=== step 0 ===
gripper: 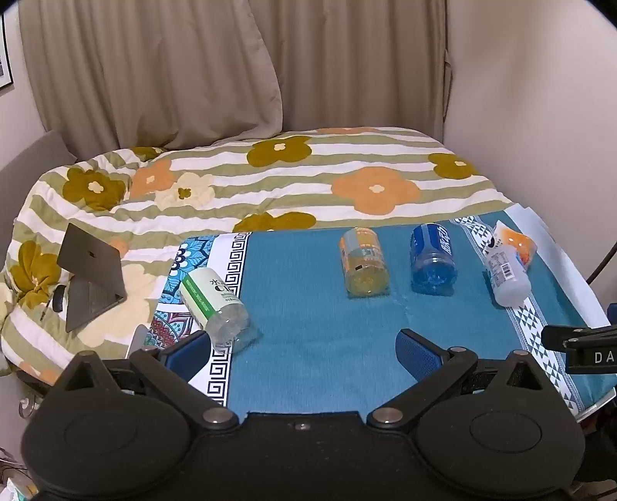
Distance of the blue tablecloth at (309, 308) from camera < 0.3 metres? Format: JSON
{"value": false}

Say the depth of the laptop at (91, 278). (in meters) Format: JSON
{"value_m": 0.584}

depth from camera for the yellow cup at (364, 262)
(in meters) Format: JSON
{"value_m": 0.350}

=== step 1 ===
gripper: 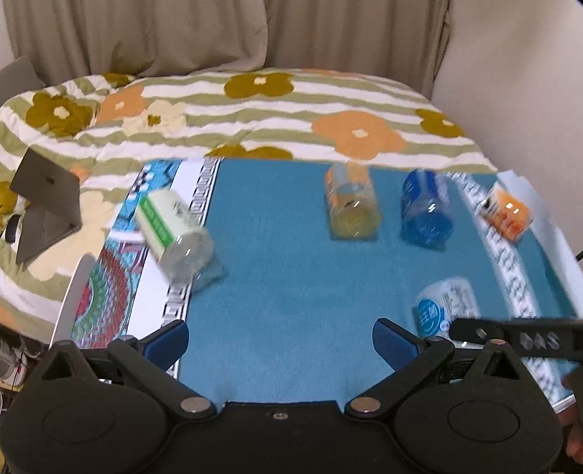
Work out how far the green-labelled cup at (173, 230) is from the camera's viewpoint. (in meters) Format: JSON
{"value_m": 0.254}

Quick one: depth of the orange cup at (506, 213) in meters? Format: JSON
{"value_m": 0.337}

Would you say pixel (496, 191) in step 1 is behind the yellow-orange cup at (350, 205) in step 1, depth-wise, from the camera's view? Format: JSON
{"value": true}

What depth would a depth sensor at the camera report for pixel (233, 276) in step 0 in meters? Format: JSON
{"value_m": 0.429}

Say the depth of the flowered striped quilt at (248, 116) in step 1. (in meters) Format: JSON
{"value_m": 0.853}

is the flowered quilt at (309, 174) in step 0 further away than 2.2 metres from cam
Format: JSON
{"value": false}

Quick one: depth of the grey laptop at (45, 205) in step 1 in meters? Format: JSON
{"value_m": 0.478}

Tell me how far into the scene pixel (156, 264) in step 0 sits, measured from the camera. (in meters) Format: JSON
{"value_m": 0.740}

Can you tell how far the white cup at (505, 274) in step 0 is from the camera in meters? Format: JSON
{"value_m": 0.322}

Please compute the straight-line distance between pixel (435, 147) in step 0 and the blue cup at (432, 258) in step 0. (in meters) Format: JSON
{"value_m": 1.016}

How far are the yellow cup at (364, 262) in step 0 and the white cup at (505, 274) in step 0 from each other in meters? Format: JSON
{"value_m": 0.203}

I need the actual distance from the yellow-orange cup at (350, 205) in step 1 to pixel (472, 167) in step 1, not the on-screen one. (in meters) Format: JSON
{"value_m": 0.640}

